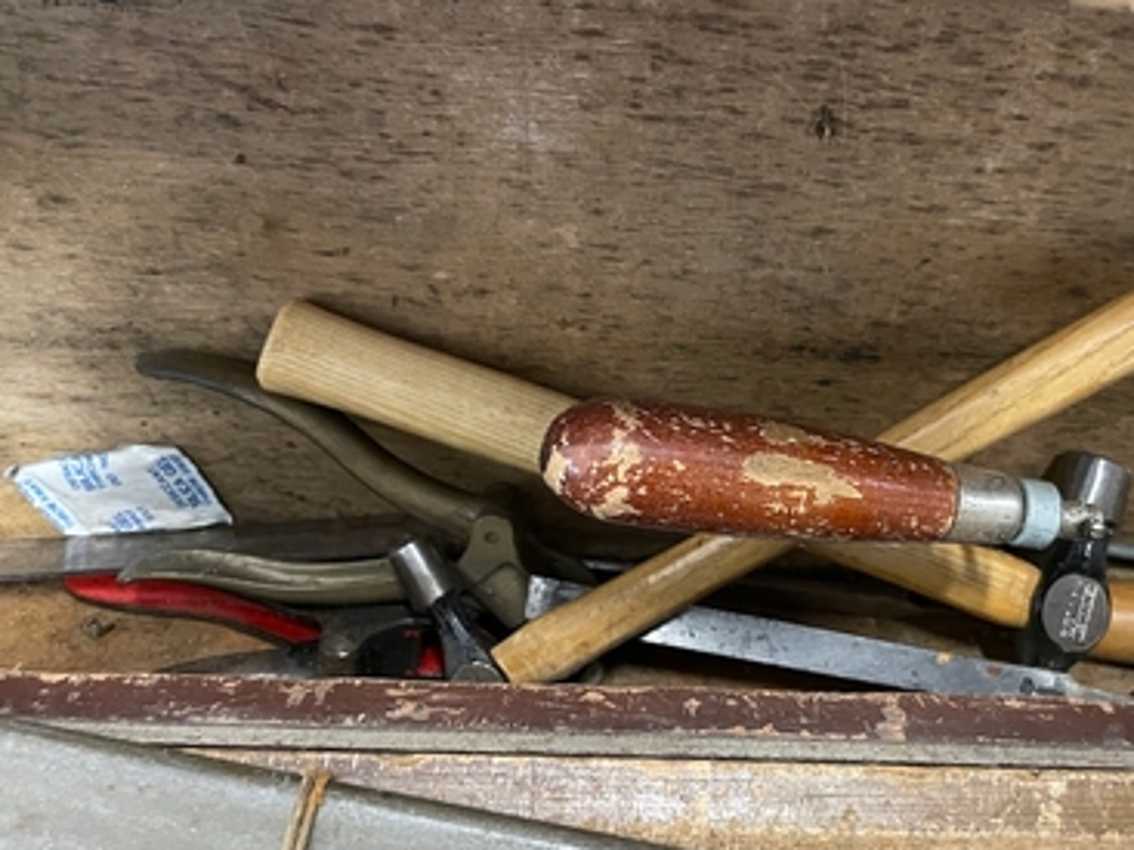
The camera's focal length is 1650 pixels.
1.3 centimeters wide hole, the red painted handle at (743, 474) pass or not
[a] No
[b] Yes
a
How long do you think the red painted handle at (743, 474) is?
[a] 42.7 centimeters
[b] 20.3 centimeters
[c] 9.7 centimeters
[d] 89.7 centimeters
c
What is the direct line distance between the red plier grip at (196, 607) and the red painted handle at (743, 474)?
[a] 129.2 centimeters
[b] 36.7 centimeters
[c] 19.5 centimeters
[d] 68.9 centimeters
c
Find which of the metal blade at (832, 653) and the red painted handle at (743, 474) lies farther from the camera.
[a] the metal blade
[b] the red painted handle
a
